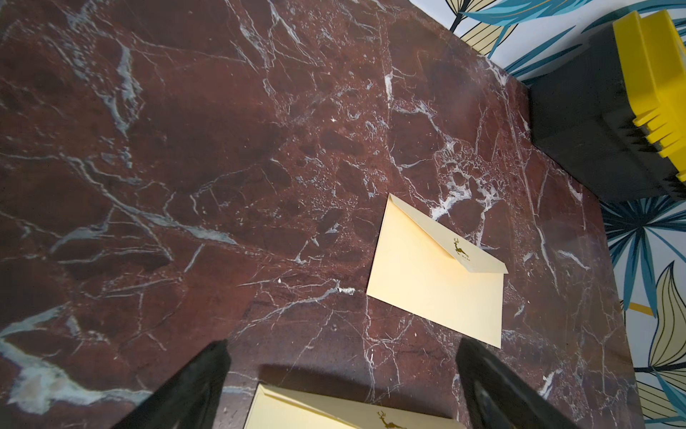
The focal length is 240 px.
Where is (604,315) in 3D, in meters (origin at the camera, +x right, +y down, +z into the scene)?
(0.533, 0.193, 0.487)

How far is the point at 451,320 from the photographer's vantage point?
28.6 centimetres

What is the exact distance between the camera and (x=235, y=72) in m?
0.220

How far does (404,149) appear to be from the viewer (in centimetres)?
30.3

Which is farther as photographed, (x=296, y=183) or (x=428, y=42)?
(x=428, y=42)

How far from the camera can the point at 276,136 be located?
0.226 metres

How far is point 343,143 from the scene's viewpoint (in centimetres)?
26.1

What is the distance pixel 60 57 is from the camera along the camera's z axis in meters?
0.164

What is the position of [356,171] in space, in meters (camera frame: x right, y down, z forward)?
(0.016, -0.043, 0.263)

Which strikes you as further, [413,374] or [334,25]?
[334,25]

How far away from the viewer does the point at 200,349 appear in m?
0.170

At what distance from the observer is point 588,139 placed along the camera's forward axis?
42.1 centimetres

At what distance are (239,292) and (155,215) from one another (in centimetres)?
8.0

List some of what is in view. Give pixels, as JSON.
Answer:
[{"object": "yellow lid", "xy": [649, 68]}]

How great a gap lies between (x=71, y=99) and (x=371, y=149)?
0.807 ft

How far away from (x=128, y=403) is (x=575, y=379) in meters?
0.585

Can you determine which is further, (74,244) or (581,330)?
(581,330)

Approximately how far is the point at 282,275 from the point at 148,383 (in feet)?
0.342
